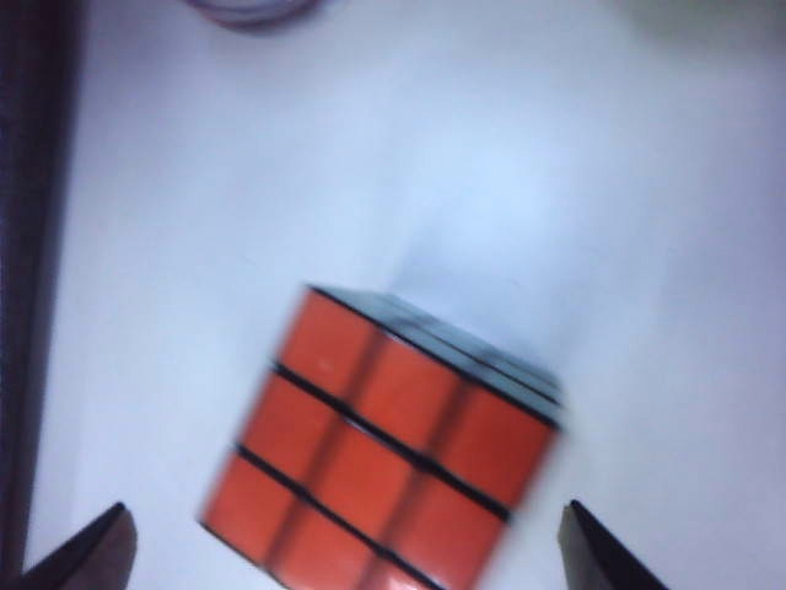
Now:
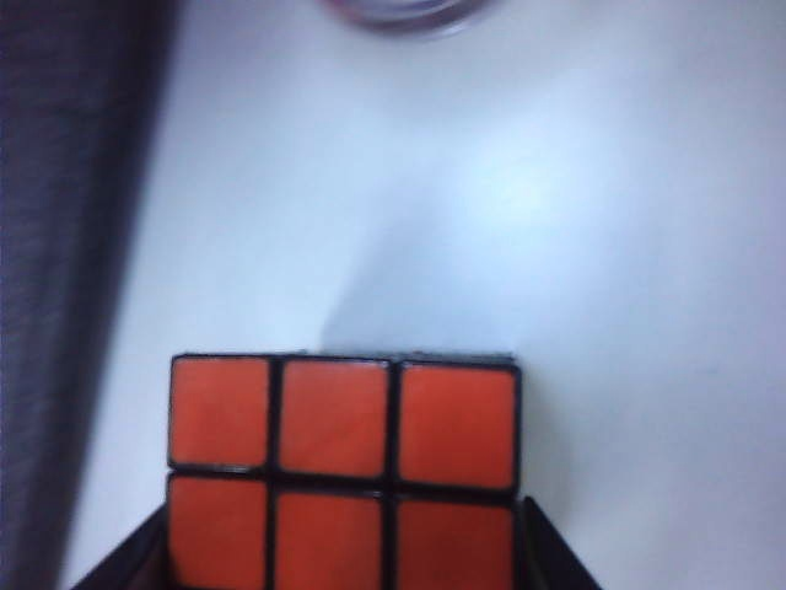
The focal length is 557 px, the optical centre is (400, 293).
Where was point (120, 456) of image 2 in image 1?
[74, 413]
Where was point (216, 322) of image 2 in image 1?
[144, 289]
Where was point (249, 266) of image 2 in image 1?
[167, 238]
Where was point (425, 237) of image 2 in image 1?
[309, 200]
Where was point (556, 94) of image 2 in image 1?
[402, 71]
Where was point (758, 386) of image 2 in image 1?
[566, 292]
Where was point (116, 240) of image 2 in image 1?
[51, 227]
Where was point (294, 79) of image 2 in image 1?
[190, 74]
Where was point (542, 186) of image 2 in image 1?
[397, 149]
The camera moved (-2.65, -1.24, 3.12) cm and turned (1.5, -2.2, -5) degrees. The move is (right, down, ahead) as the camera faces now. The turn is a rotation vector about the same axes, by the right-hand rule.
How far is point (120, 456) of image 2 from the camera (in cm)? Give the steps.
Match in image 1: (74, 413)
Lens distortion: small
With the camera's turn undone = (74, 413) rotated by (-1.5, 2.2, 5) degrees = (91, 398)
Parallax in y = 398 - 456 = -58 px
Pixels from centre = 398 - 293 = 105 px
Depth = (focal length × move down - pixels from centre × move ahead) / parallax = (557 × (-1.24) - 105 × 3.12) / (-58) = (-690.68 - 327.6) / (-58) = -1018.28 / (-58) = 17.6 cm
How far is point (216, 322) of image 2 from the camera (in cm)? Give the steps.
Match in image 1: (144, 289)
Lens distortion: small
With the camera's turn undone = (144, 289) rotated by (-1.5, 2.2, 5) degrees = (170, 283)
Parallax in x = 170 - 216 = -46 px
Pixels from centre = 170 - 400 = -230 px
Depth = (focal length × move right - pixels from centre × move ahead) / parallax = (557 × (-2.65) - (-230) × 3.12) / (-46) = (-1476.05 - (-717.6)) / (-46) = -758.45 / (-46) = 16.5 cm
